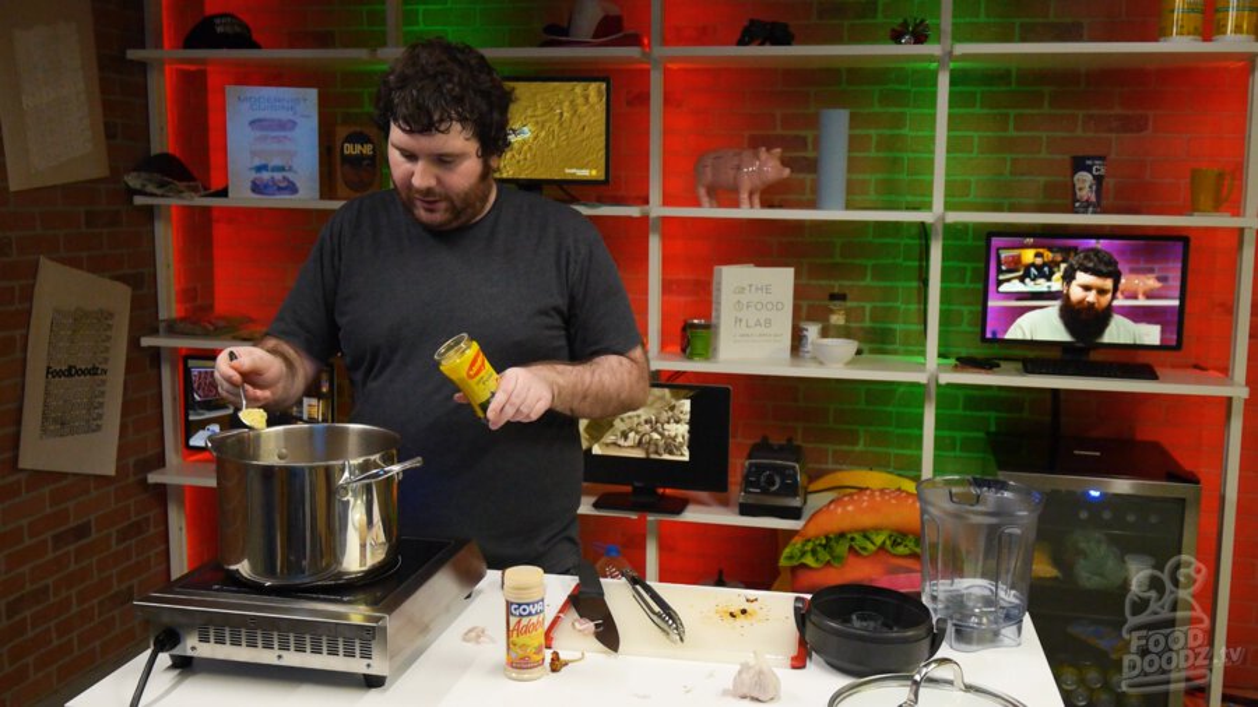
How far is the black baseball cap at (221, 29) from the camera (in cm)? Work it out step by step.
Endpoints: (182, 46), (261, 45)
True size ≈ 25.3 cm
Apparent size = sqrt((261 - 182)^2 + (46 - 45)^2) = 79 px
Focal length ≈ 1120 px
Depth = focal length * true size / apparent size = 1120 * 25.3 / 79 = 358.7 cm
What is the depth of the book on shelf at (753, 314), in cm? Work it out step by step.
Endpoints: (752, 264), (752, 362)
True size ≈ 30.1 cm
Apparent size = 362 - 264 = 98 px
Depth = focal length * true size / apparent size = 1120 * 30.1 / 98 = 344.0 cm
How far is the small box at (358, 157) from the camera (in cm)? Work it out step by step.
Endpoints: (356, 125), (356, 196)
True size ≈ 23.1 cm
Apparent size = 196 - 125 = 71 px
Depth = focal length * true size / apparent size = 1120 * 23.1 / 71 = 364.4 cm
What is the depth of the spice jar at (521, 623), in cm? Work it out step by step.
Endpoints: (524, 565), (524, 681)
True size ≈ 15.4 cm
Apparent size = 681 - 565 = 116 px
Depth = focal length * true size / apparent size = 1120 * 15.4 / 116 = 148.7 cm
